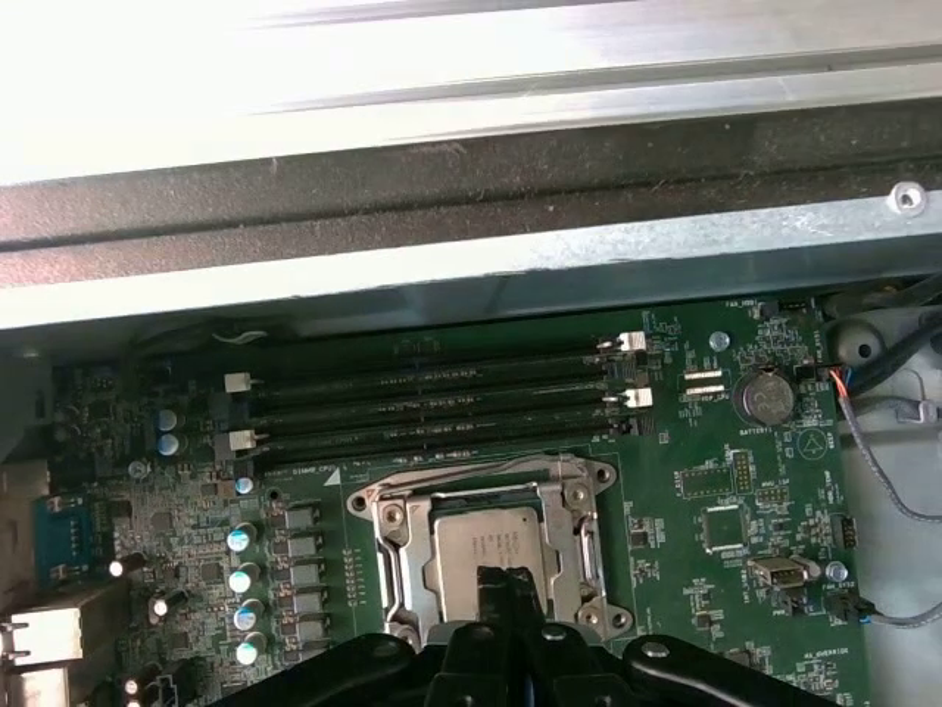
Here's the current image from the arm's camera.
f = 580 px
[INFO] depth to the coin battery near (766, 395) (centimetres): 22.3
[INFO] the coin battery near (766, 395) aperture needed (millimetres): 22
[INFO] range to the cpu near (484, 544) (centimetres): 21.4
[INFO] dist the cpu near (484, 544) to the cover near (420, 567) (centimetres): 2.5
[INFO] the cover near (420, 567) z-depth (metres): 0.214
